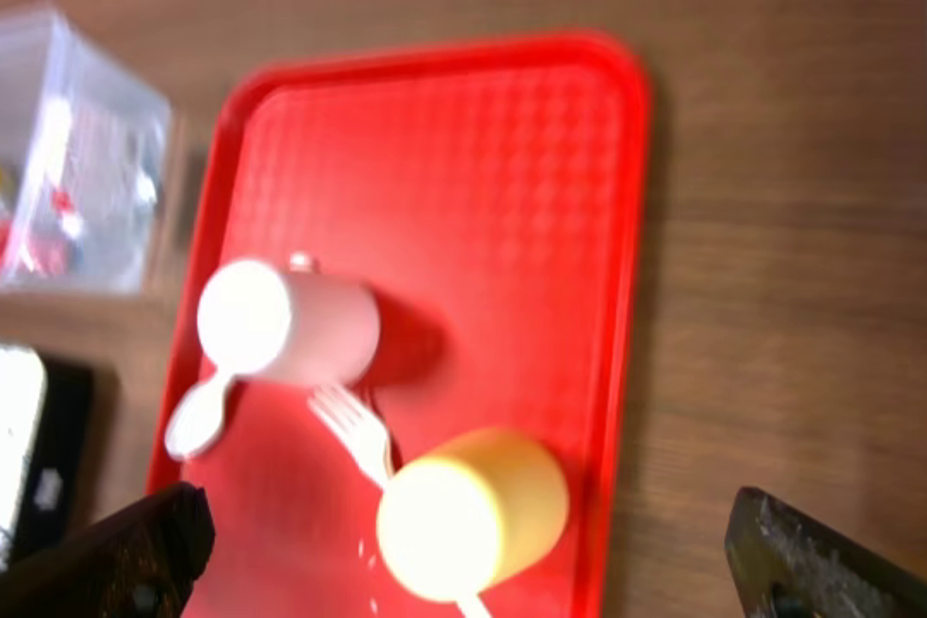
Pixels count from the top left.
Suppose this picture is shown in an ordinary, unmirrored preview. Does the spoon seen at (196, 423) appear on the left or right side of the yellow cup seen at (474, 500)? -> left
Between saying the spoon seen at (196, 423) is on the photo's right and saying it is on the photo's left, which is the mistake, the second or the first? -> the first
